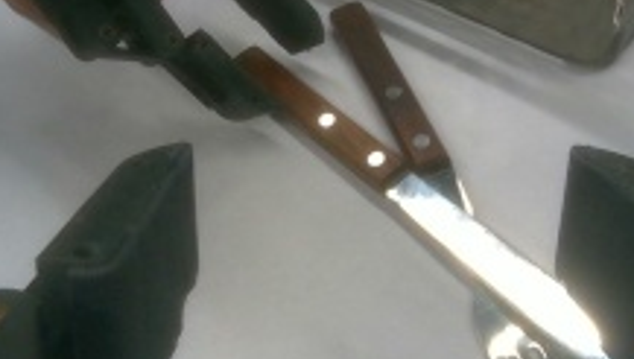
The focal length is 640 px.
the fork seen at <433, 156> distance to camera: 0.214 metres
depth reading for the spot at <509, 132>: 0.225 metres
the spot at <606, 161> / the fork seen at <433, 156> distance: 0.123 metres
farther object (the spot at <509, 340> | the spot at <606, 161>): the spot at <509, 340>
the spot at <600, 83> z-depth: 0.230 metres
Distance (the spot at <279, 252>, the spot at <243, 310>): 0.023 metres
